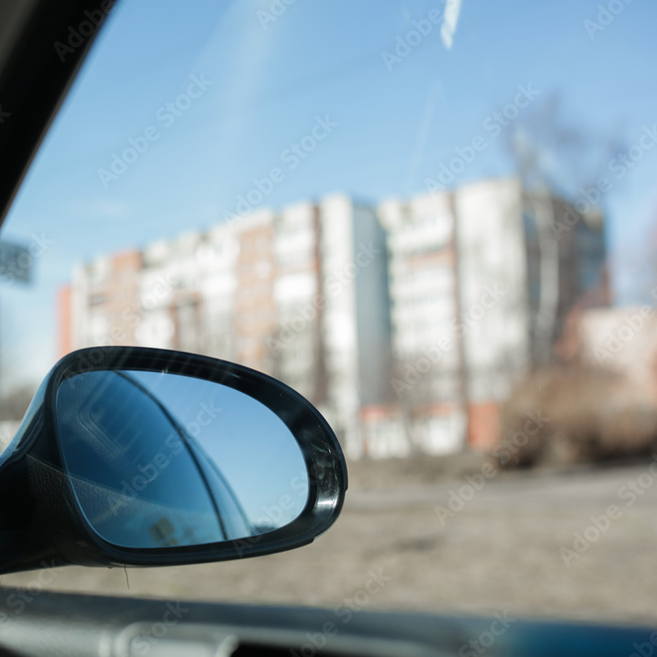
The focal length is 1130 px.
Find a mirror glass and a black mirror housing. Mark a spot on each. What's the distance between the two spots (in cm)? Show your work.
Mirror glass: at (176, 459), depth ~ 74.4 cm
Black mirror housing: at (64, 492), depth ~ 72.6 cm
Difference in the image plane ~ 7.4 cm
Depth difference = 74.4 - 72.6 = 1.8 cm
Distance = sqrt(difference in the image plane**2 + depth difference**2) = sqrt(7.4**2 + 1.8**2) = 7.6 cm
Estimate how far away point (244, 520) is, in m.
0.744
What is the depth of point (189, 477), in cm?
74.6
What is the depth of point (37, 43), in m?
0.707
